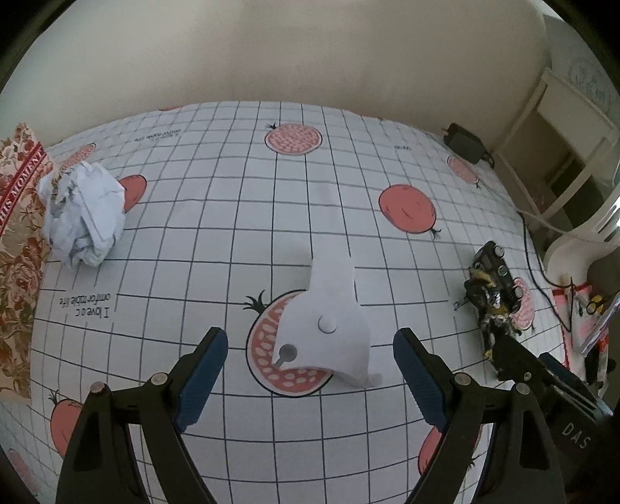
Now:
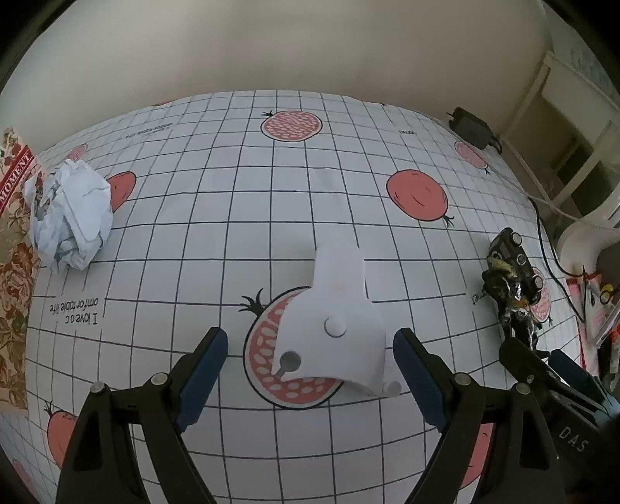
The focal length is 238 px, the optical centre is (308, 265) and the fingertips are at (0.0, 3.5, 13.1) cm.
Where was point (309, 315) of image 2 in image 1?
[305, 314]
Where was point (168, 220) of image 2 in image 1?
[178, 225]
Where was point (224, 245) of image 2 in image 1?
[230, 250]
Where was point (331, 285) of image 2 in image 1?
[325, 288]
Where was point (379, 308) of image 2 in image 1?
[366, 310]
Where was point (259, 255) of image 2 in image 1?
[262, 260]
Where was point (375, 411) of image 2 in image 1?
[361, 401]
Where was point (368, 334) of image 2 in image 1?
[356, 332]
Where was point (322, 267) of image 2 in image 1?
[317, 273]
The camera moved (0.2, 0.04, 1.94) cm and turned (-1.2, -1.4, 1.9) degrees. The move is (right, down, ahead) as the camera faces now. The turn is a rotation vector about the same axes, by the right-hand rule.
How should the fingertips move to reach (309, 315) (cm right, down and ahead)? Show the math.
Same point in image 1: (305, 314)
Lens distortion: small
With the camera's turn undone = (305, 314) rotated by (1.2, 1.4, -1.9) degrees = (312, 309)
Shift in y = 309 - 315 = -6 px, too small to triangulate
Depth by eye ≈ 11.1 cm
Right of the camera = (x - centre x) · depth / focal length = (309 - 308) · 11.1 / 238 = 0.0 cm
Down from the camera = (y - centre y) · depth / focal length = (315 - 265) · 11.1 / 238 = 2.3 cm
Offset = (right, down, depth) - fingertips = (0.0, 2.3, 11.1) - (0.0, 3.5, 13.1) = (0.0, -1.2, -2.0) cm
Between the fingers? maybe
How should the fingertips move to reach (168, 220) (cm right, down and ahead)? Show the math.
Same point in image 1: (178, 225)
Lens distortion: too large to triangulate
Depth by eye ≈ 15.1 cm
Right of the camera ≈ -10.3 cm
Down from the camera ≈ -3.3 cm
Offset = (right, down, depth) - fingertips = (-10.3, -3.3, 15.1) - (0.0, 3.5, 13.1) = (-10.3, -6.8, 2.0) cm
Between the fingers? no
